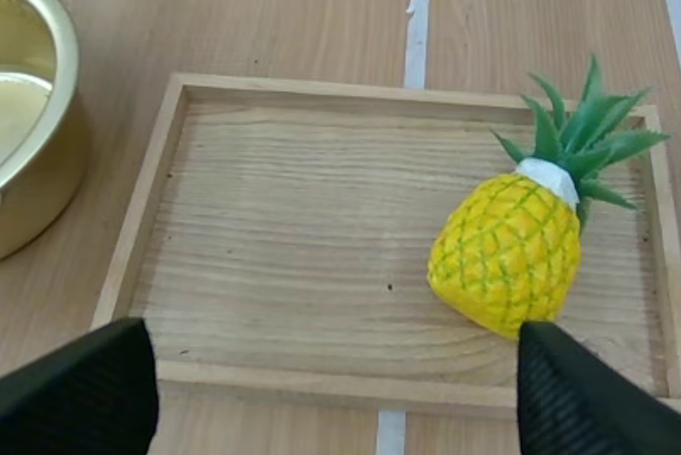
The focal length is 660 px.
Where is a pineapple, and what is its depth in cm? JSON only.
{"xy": [504, 257], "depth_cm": 25.6}
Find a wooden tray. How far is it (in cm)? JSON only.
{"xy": [294, 200], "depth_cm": 33.1}
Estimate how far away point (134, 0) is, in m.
0.41
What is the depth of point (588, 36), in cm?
40.1
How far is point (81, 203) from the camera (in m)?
0.34
